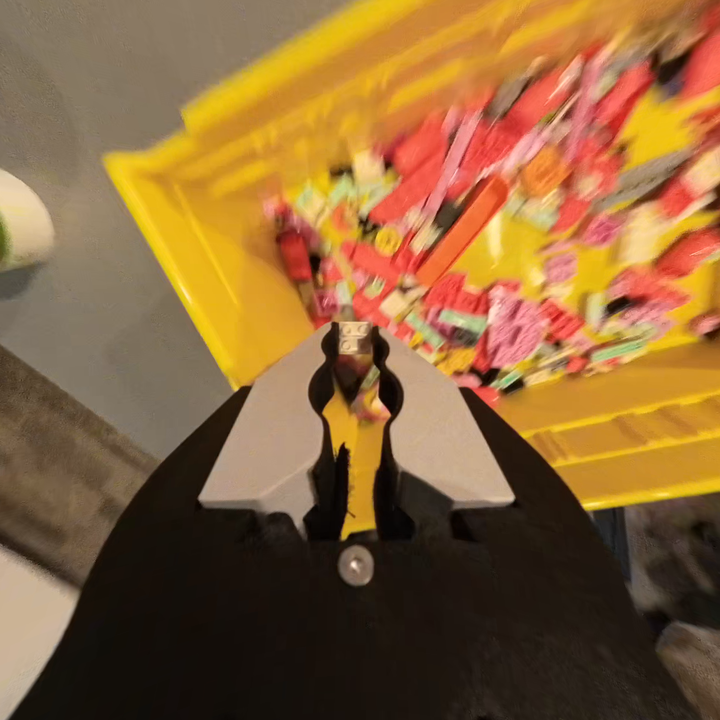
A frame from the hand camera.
Taking the spot at pixel column 435, row 69 as the reference, the spot at pixel column 113, row 9 is farther away by 50 mm.
Taking the spot at pixel column 267, row 441 as the reference, the spot at pixel column 420, row 168 is farther away by 96 mm.
Taking the spot at pixel column 332, row 66 as the reference, the spot at pixel column 59, row 286 is farther away by 143 mm.
